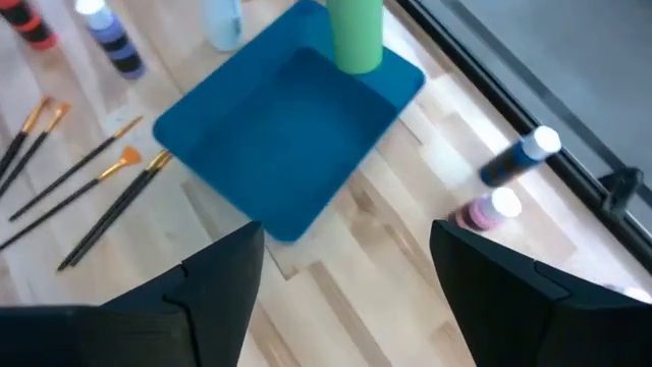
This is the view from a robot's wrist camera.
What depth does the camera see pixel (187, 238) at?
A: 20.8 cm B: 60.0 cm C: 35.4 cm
C: 35.4 cm
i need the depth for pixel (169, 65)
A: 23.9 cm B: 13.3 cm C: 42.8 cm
C: 42.8 cm
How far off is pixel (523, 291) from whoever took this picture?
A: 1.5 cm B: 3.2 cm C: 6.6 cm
C: 6.6 cm
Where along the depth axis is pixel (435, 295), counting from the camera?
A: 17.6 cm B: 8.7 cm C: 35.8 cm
C: 35.8 cm
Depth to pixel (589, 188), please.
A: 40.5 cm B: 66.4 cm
A: 40.5 cm
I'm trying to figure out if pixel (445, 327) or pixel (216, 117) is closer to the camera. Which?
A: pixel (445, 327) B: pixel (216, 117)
A: pixel (445, 327)
